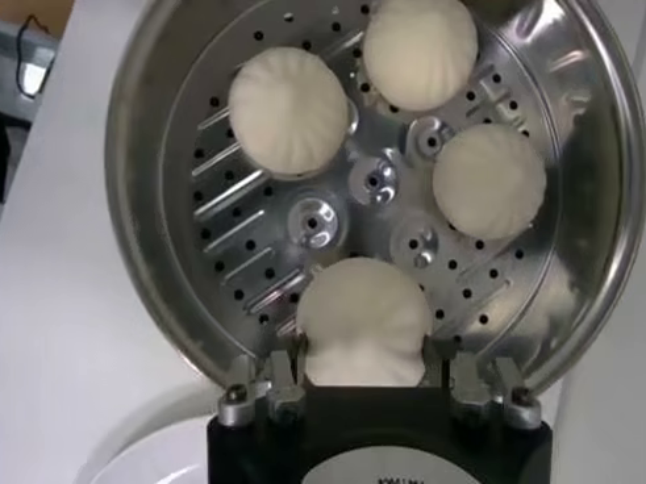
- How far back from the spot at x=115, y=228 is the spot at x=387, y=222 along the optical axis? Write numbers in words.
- Three inches.
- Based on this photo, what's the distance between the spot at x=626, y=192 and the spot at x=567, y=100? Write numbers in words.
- Three inches.
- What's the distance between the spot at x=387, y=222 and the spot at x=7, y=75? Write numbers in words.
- Forty-one inches.
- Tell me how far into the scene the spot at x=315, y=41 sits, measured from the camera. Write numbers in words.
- Twelve inches.
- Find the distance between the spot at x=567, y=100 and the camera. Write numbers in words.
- Eleven inches.
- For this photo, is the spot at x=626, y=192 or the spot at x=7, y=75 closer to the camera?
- The spot at x=626, y=192.
